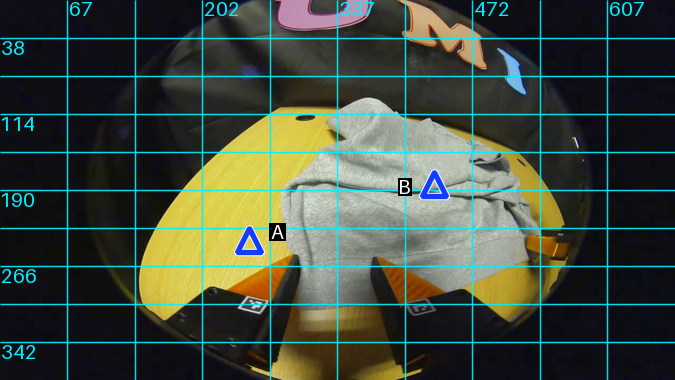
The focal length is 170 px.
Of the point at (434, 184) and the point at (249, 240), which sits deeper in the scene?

The point at (434, 184)

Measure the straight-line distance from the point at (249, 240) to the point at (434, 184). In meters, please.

Roughly 0.248 m

